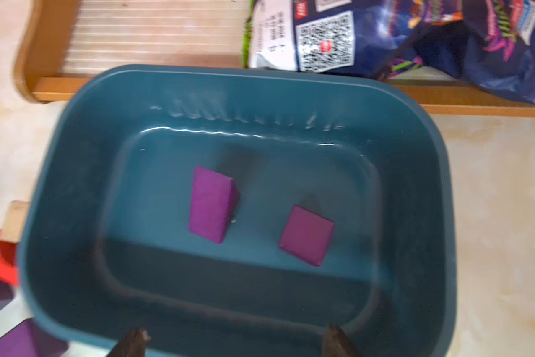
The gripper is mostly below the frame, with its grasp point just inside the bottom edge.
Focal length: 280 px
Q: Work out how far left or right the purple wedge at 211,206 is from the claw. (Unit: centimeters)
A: 1.5 cm left
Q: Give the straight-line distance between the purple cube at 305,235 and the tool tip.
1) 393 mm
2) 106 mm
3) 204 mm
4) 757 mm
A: 2
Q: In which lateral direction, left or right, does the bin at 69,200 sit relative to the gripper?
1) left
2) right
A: 1
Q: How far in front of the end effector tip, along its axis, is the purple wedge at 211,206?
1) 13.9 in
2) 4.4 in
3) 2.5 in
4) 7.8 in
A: 2
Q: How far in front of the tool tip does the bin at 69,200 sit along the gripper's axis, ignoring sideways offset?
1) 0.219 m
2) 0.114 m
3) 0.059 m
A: 2
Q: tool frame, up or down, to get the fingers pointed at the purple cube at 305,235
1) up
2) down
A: 2
